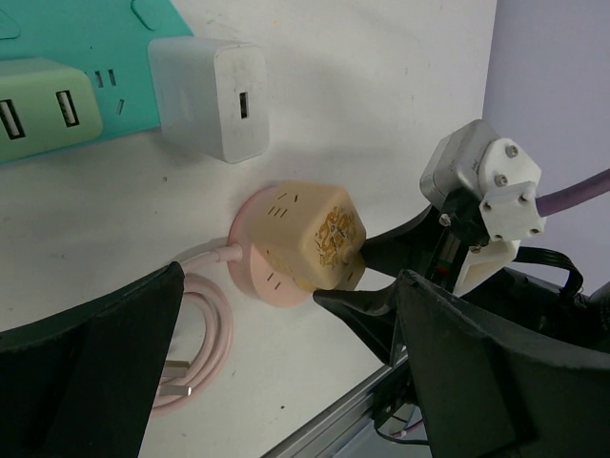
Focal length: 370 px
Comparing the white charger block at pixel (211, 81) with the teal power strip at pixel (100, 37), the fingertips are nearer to the white charger block.
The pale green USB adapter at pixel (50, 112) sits thirteen centimetres from the camera.
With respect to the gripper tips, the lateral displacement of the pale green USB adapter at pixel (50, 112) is eight centimetres to the left.
